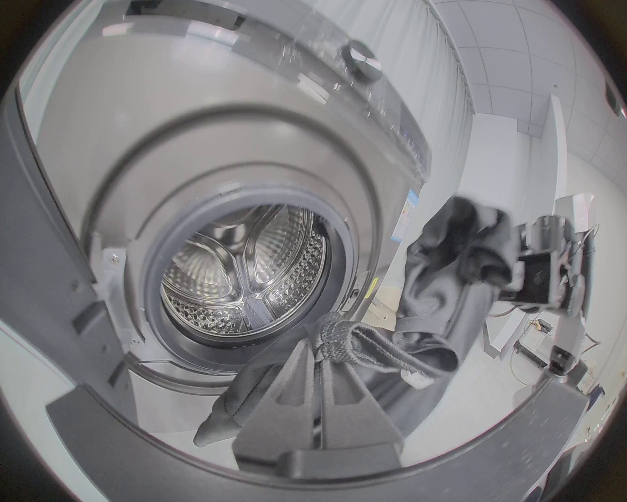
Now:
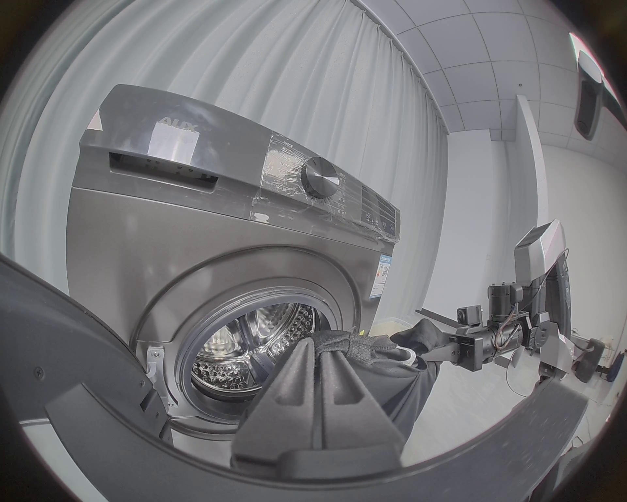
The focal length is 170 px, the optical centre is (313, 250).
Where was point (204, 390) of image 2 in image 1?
[182, 327]
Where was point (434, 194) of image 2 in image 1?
[451, 168]
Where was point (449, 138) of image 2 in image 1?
[474, 118]
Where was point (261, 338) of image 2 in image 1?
[258, 284]
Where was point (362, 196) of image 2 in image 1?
[401, 110]
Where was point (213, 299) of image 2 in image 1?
[202, 175]
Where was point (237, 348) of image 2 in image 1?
[231, 292]
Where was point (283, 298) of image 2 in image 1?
[298, 198]
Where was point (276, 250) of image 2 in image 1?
[299, 126]
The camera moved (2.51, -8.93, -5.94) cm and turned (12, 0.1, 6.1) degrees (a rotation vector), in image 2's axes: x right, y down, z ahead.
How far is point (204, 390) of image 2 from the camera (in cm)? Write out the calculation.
Same point in image 1: (182, 327)
Lens distortion: too large to triangulate
Depth by eye ≈ 24.5 cm
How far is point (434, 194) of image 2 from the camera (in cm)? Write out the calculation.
Same point in image 1: (451, 168)
Lens distortion: too large to triangulate
Depth by eye ≈ 168.7 cm
